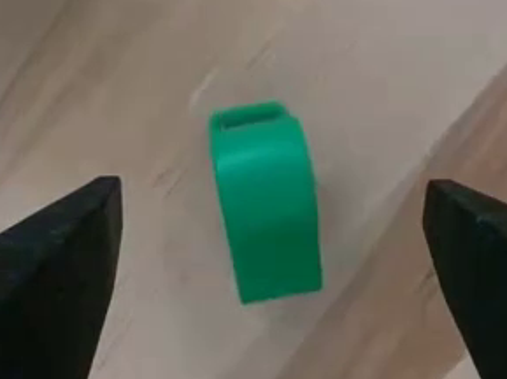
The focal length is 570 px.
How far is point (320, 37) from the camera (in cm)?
11.8
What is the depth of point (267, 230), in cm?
10.5
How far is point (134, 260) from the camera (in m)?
0.13
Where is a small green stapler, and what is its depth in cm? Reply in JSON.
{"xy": [267, 202], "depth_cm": 10.3}
